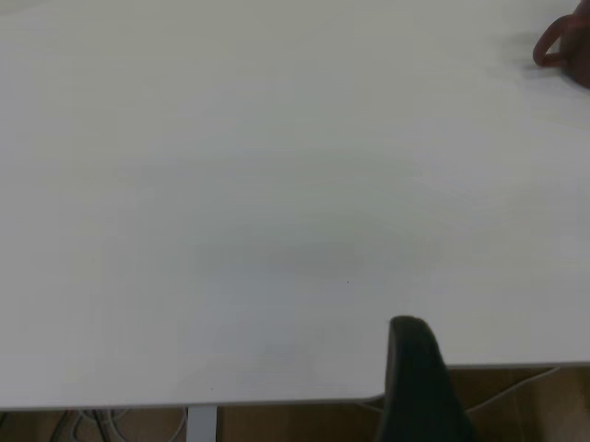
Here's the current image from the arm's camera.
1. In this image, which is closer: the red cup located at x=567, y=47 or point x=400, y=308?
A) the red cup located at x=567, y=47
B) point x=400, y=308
B
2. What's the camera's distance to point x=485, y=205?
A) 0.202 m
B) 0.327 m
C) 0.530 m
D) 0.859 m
C
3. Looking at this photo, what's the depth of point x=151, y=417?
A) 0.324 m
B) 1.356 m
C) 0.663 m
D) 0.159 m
B
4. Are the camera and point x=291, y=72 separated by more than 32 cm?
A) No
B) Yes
B
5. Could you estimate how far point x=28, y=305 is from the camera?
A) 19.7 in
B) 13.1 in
A
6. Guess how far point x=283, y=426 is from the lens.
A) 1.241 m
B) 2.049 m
A
